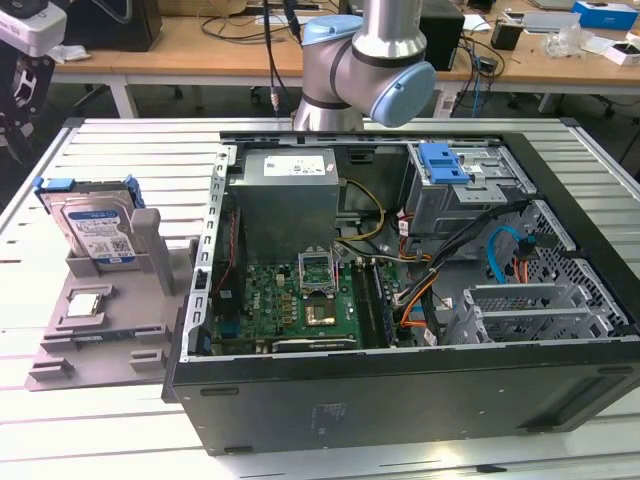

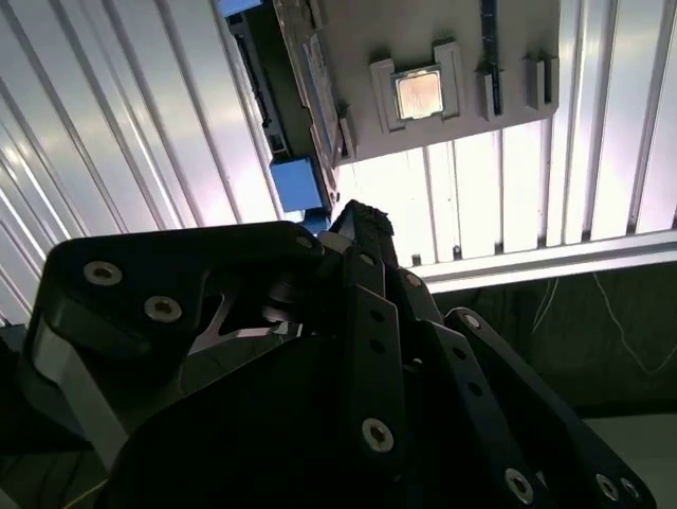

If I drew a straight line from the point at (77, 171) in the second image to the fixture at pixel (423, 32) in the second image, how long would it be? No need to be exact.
About 0.33 m apart.
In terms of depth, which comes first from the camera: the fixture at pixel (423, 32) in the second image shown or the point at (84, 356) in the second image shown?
Should be the point at (84, 356) in the second image shown.
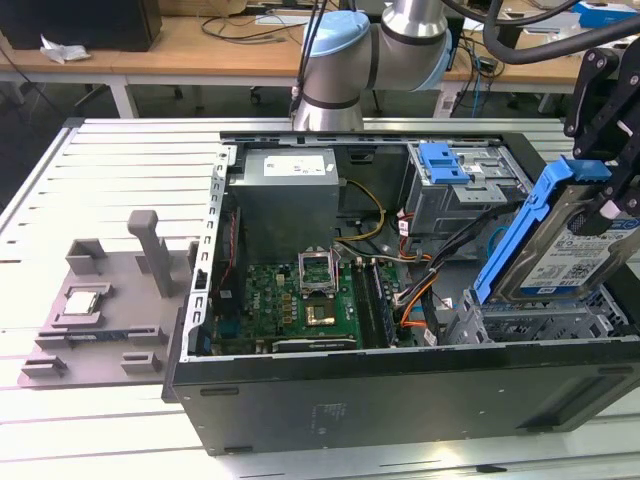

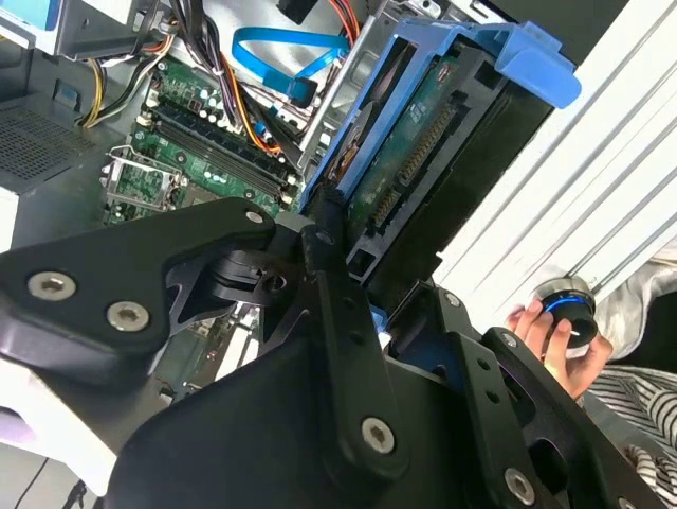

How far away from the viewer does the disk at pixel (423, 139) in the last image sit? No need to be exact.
Looks like 0.11 m.
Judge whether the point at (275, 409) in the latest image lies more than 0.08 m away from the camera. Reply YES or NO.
NO
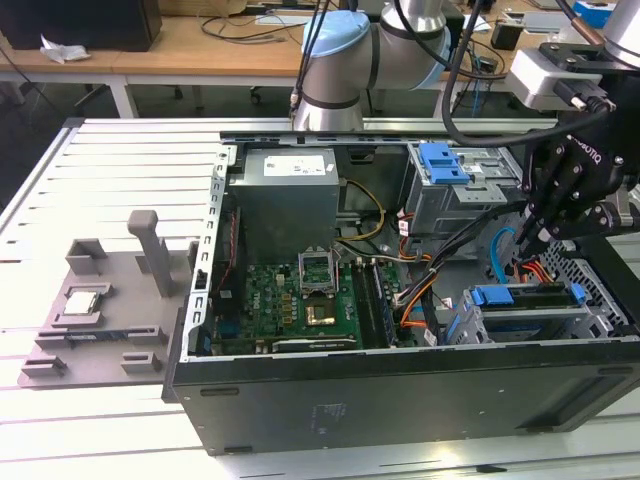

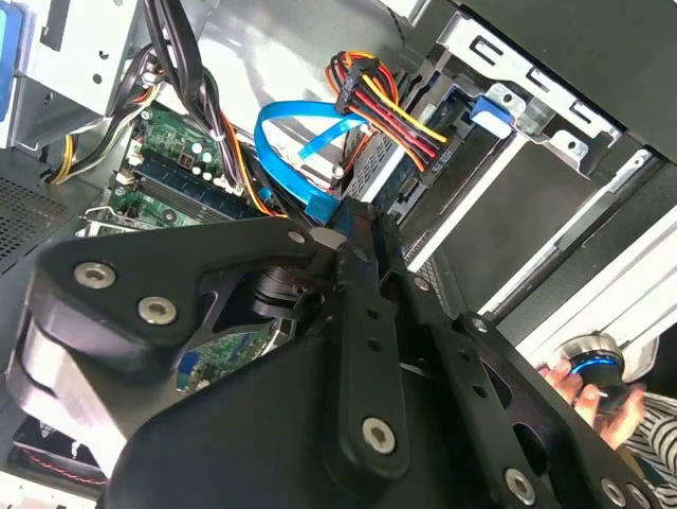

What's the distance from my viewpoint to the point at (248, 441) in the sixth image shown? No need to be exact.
Around 0.06 m.
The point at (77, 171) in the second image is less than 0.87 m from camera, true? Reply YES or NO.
YES
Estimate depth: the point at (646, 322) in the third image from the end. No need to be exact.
0.71 m.
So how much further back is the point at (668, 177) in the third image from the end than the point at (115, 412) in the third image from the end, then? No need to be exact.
Close to 0.35 m.
